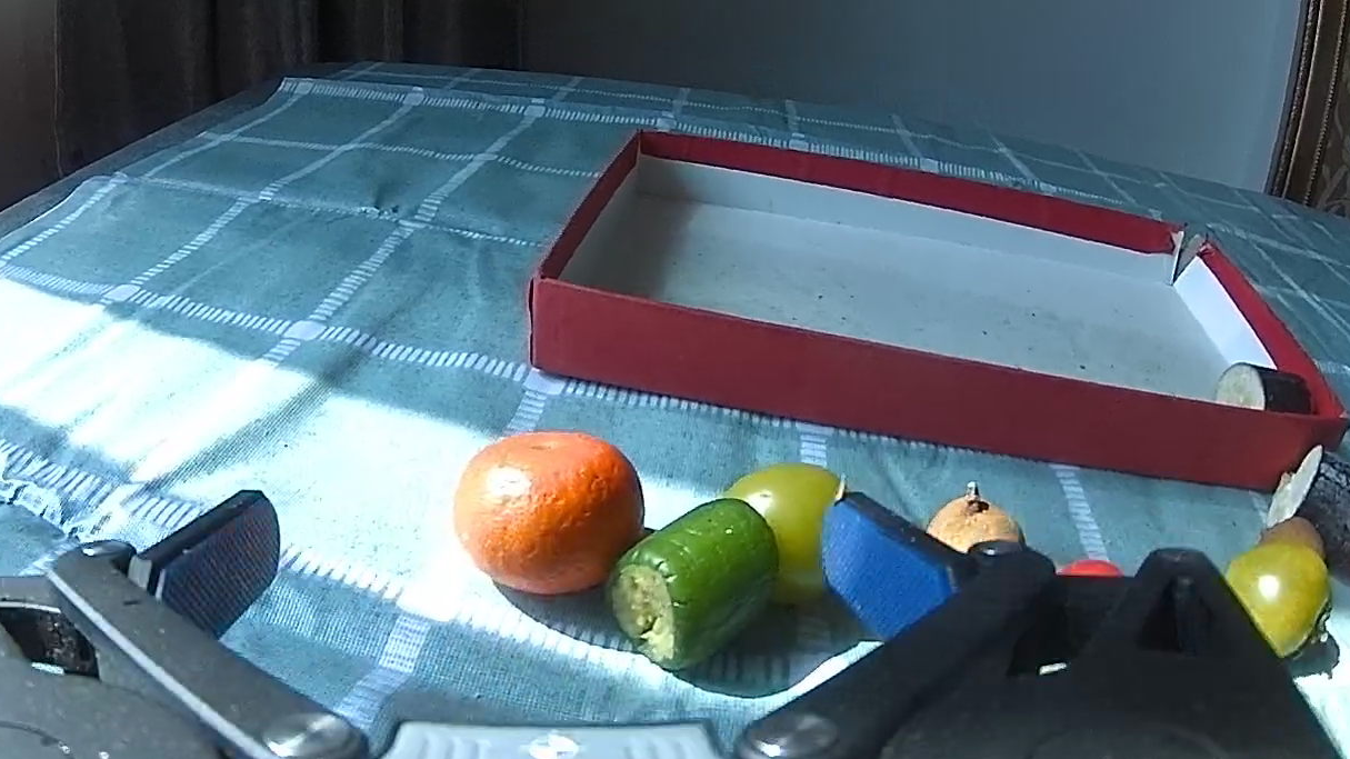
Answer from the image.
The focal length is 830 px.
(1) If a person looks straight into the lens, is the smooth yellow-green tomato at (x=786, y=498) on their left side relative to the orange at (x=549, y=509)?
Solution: yes
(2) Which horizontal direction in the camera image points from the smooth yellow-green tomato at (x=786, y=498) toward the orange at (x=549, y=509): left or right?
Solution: left
